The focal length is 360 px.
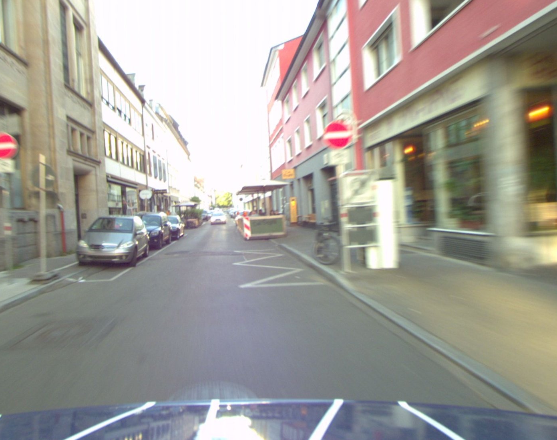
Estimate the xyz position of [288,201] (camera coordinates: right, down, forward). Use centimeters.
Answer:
(52, -146, 2896)

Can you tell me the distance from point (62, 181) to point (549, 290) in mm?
14320

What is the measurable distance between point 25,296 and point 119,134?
17874 mm

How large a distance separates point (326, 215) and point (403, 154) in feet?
20.5

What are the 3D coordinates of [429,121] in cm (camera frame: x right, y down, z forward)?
(338, -228, 922)

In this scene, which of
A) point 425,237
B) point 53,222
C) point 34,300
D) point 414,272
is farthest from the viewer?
point 53,222

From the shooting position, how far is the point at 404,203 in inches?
444

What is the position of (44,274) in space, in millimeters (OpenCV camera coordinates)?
(-6722, 1547, 9417)

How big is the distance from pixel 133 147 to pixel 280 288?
73.0 ft

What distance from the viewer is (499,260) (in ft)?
24.2

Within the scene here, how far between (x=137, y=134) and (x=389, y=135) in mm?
21734

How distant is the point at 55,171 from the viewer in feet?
40.7

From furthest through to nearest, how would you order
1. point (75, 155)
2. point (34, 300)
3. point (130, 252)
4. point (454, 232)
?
1. point (75, 155)
2. point (130, 252)
3. point (454, 232)
4. point (34, 300)

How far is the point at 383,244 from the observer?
8.08 m

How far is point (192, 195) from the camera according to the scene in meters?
69.6

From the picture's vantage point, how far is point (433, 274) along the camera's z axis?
7.94 m

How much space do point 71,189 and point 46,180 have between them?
663cm

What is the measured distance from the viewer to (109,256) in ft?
32.6

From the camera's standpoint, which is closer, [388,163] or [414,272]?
[414,272]

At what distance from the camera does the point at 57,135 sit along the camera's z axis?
12.7 meters

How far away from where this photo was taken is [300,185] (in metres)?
25.0

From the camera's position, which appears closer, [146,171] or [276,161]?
[146,171]
